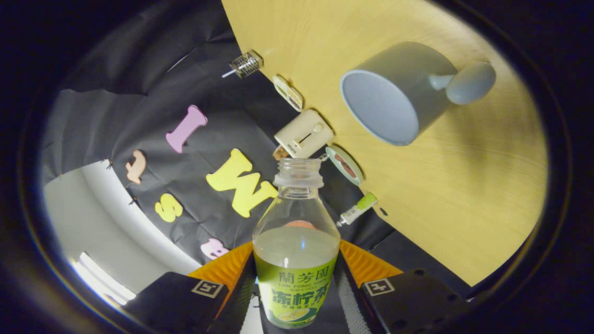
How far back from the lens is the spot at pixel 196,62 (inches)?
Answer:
25
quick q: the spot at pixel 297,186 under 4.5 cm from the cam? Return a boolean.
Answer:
false
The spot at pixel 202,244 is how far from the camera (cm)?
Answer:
95
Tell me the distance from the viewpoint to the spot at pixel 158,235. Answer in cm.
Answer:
101
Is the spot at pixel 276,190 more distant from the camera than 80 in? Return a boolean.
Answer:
false
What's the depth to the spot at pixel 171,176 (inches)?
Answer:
33
